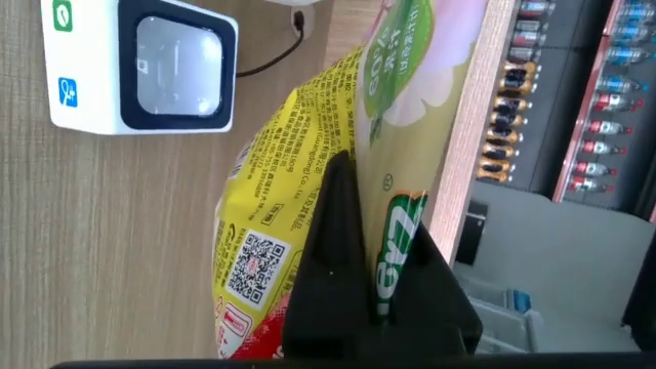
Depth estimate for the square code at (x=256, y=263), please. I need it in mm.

105 mm

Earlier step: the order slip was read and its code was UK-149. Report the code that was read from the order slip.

The order slip's code was UK-149.

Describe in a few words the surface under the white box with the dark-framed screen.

A wood-grain countertop

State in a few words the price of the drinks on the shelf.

Can't tell from the photo

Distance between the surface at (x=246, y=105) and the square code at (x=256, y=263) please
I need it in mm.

326 mm

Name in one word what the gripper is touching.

Bag

